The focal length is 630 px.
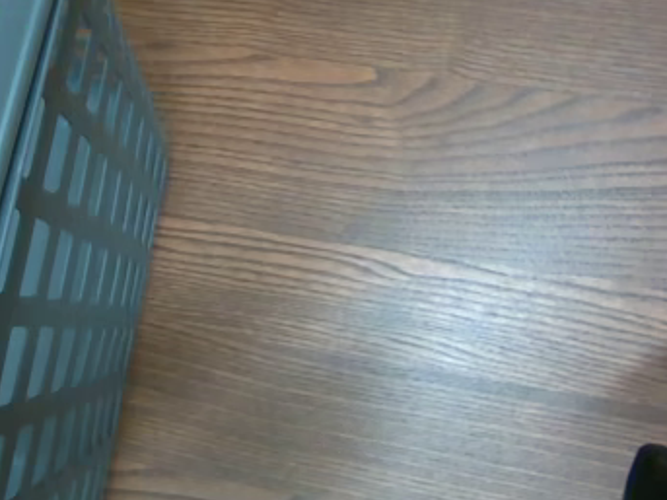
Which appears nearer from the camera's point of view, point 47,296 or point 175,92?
point 47,296

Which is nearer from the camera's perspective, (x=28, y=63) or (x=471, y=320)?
(x=28, y=63)

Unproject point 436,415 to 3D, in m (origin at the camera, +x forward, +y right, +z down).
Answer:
(0.400, 0.063, 0.104)

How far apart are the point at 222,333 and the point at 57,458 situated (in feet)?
0.51

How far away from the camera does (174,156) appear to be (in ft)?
1.39

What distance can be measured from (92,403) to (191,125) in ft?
0.67

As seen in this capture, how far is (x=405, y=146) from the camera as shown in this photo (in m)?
0.42

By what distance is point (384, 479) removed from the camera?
395mm

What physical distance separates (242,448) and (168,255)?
0.13m

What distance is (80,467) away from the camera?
12.11 inches

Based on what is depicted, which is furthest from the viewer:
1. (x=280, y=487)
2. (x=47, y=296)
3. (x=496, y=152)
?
(x=496, y=152)

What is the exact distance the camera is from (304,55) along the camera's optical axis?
17.09 inches

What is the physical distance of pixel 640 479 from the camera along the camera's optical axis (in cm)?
8.7

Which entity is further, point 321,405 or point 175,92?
point 175,92

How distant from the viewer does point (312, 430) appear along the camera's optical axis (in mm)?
399

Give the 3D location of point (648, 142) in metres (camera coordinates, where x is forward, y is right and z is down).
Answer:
(0.425, 0.203, -0.069)

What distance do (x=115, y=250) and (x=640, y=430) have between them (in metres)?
0.33

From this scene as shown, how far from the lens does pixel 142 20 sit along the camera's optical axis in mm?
438

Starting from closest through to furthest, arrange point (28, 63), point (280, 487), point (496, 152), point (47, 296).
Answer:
1. point (28, 63)
2. point (47, 296)
3. point (280, 487)
4. point (496, 152)

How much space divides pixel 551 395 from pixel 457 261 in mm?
101

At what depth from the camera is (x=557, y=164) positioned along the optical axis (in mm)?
423

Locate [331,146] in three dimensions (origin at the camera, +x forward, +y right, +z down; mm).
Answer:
(425, -2, -69)

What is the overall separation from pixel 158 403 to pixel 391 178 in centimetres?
21.2
